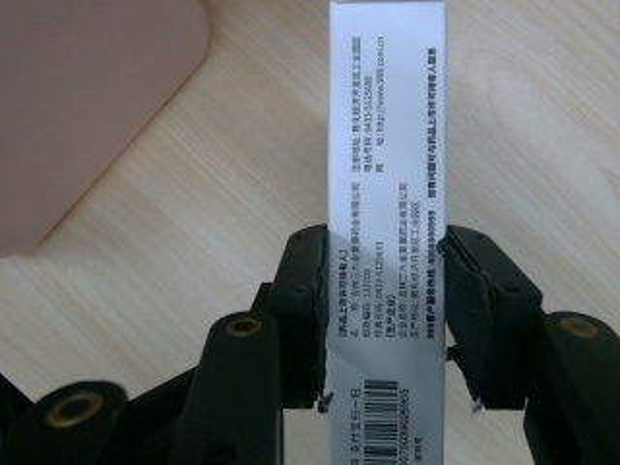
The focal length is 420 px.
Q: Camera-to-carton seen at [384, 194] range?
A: About 3.5 in
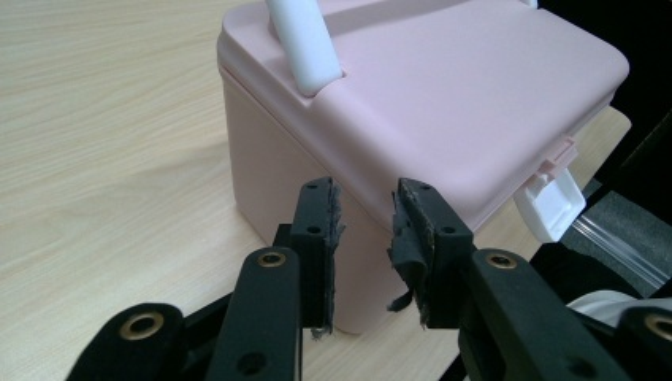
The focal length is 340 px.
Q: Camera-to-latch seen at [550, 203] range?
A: About 7.2 in
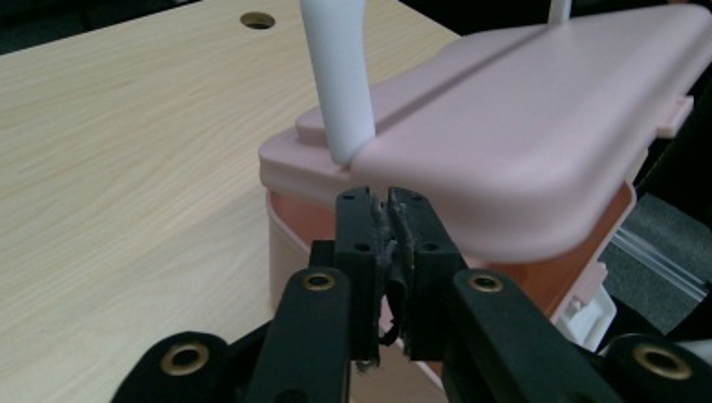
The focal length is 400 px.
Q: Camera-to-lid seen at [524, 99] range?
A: About 7.5 in
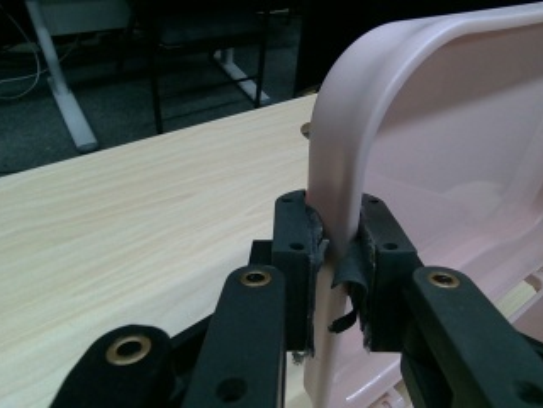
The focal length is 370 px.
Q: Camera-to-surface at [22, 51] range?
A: About 69.2 in
